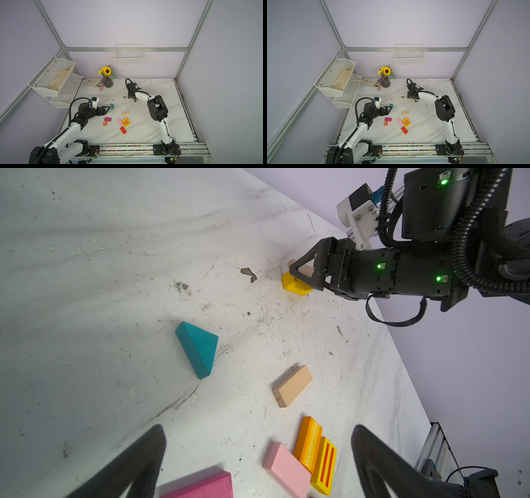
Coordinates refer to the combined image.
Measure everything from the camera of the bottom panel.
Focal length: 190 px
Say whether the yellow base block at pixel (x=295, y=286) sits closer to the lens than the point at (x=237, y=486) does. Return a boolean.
False
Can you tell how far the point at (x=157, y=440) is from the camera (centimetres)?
8.8 cm.
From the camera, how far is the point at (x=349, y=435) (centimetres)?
32.8 cm.
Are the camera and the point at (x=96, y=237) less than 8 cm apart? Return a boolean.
False
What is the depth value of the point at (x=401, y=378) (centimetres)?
56.9 cm.
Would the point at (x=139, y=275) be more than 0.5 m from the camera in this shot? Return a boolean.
False
